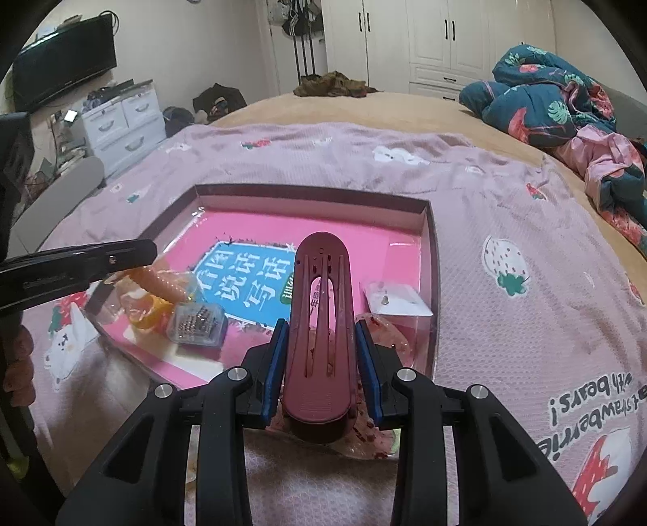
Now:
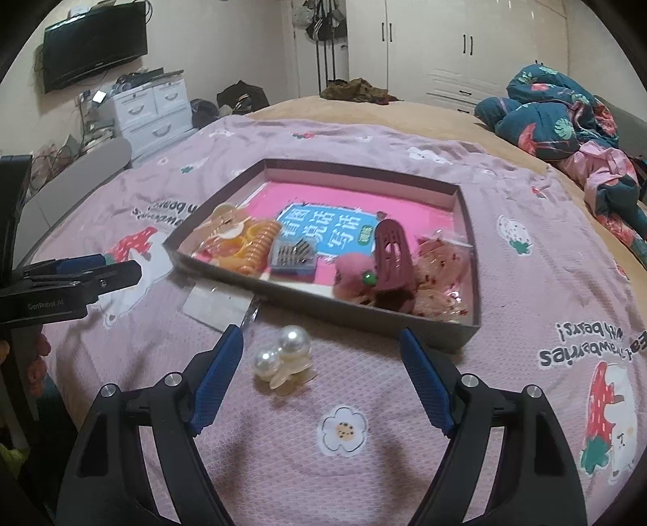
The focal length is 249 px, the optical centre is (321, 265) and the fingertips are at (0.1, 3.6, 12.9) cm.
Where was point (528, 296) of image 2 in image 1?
[517, 365]
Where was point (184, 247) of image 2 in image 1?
[106, 307]
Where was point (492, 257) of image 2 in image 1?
[471, 308]
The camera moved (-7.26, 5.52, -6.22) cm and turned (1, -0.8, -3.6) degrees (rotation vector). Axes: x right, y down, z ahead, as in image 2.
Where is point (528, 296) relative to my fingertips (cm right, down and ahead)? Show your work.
In image 1: (517, 365)
Lens distortion: too large to triangulate
Estimated depth: about 19.2 cm
Right of the camera: about 21.8 cm
Down from the camera: about 3.3 cm
Offset = (right, down, depth) - fingertips = (21.8, 3.3, 19.2) - (0.1, 3.6, 12.9) = (21.7, -0.3, 6.3) cm
Is that point where the fingertips would close? no
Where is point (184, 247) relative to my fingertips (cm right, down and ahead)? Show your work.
In image 1: (106, 307)
Lens distortion: too large to triangulate
Estimated depth: about 25.8 cm
Right of the camera: about -16.0 cm
Down from the camera: about -2.1 cm
Offset = (right, down, depth) - fingertips = (-16.0, -2.1, 25.8) - (0.1, 3.6, 12.9) = (-16.1, -5.7, 12.9) cm
Is that point where the fingertips would close? no
